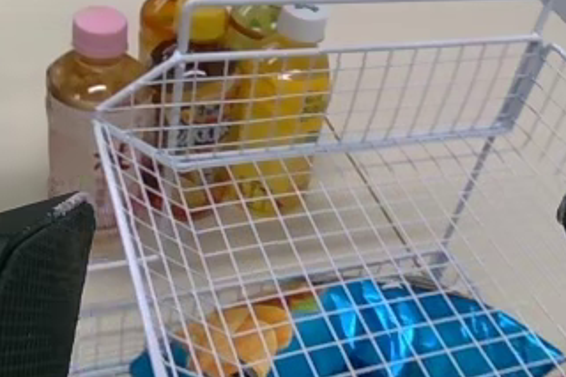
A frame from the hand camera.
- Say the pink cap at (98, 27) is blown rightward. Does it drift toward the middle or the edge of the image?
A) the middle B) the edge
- A
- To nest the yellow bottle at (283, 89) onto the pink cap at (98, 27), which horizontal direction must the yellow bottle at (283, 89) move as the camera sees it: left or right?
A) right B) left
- B
